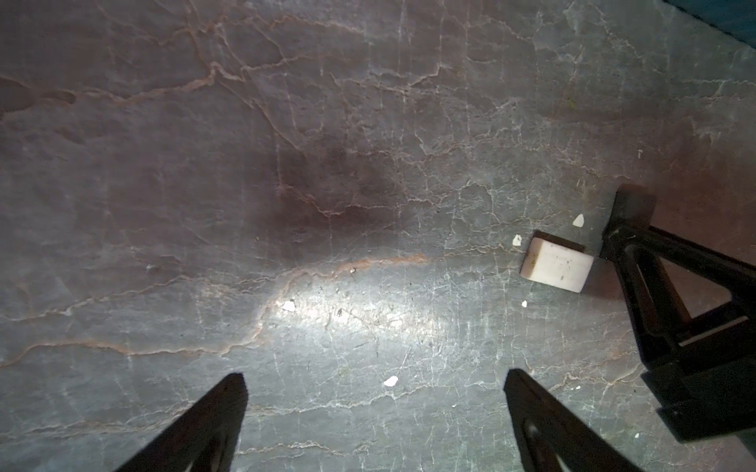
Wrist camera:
Check whether the white eraser near <555, 266> measures more than 0.52 inches from side to side. Yes.
the depth at the white eraser near <555, 266>? 6.6 inches.
